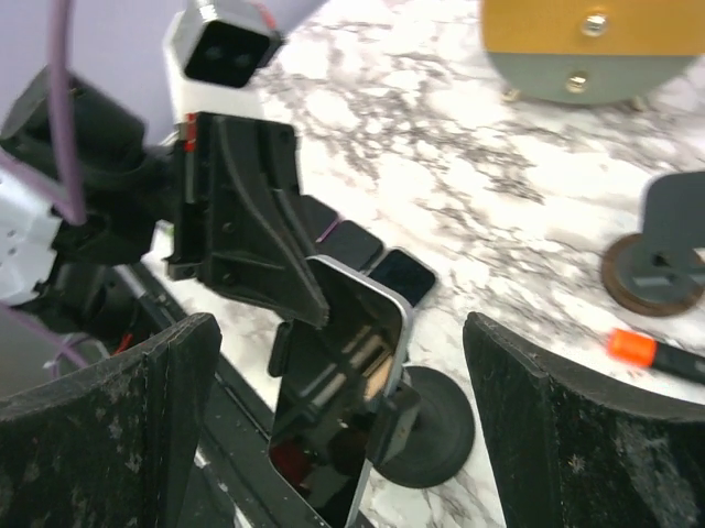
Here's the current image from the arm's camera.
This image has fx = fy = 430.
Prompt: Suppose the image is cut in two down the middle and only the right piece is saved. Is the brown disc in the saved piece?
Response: yes

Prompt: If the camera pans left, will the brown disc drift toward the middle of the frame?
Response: no

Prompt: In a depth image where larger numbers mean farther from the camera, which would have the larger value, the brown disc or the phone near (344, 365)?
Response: the brown disc

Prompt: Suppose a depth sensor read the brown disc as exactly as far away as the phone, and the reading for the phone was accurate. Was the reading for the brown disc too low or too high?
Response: too low

